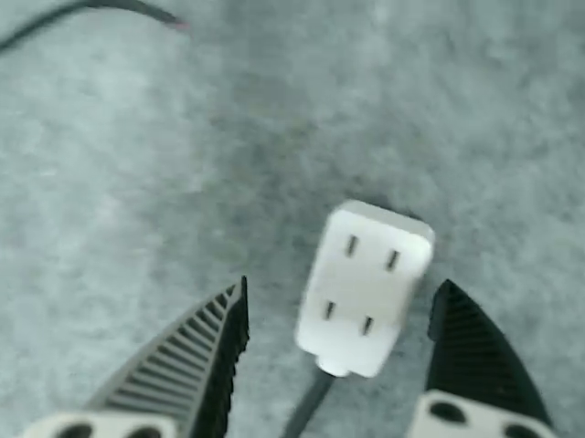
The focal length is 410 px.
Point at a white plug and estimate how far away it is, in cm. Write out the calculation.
Position in the image: (375, 253)
Endpoints: (334, 375), (389, 211)
Apparent size = √((389 - 334)² + (375 - 211)²) = 173 px
Real size ≈ 5.5 cm
Depth = focal length · real size / apparent size = 410 · 5.5 / 173 = 13.0 cm
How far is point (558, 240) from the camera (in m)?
0.118
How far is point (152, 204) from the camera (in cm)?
13.9
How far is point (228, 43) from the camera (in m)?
0.122
